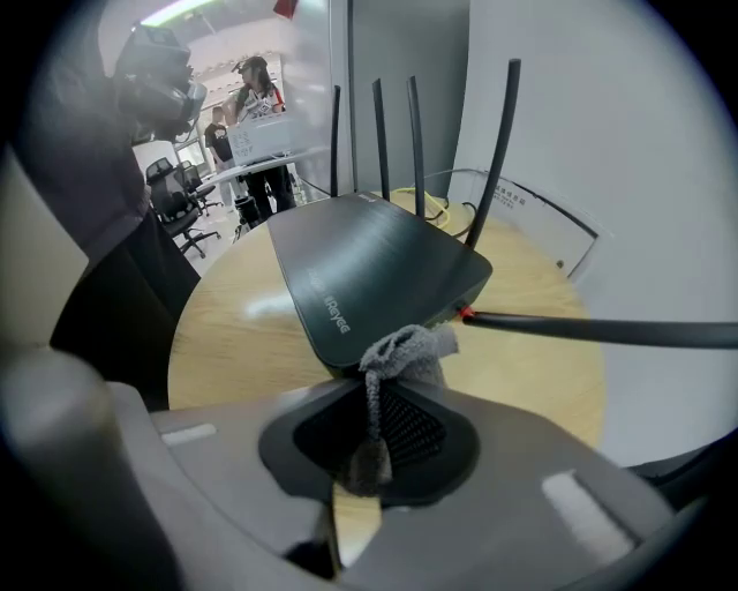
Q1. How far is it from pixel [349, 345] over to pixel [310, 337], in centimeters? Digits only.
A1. 2.5

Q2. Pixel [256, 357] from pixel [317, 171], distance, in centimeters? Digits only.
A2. 59.1

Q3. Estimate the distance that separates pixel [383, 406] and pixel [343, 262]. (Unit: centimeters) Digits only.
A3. 11.5

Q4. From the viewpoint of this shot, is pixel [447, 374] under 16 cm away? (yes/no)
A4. yes

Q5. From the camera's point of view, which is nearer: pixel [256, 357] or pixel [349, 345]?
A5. pixel [349, 345]

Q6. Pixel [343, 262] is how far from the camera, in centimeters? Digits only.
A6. 14.9

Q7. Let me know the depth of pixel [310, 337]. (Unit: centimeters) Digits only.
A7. 10.2

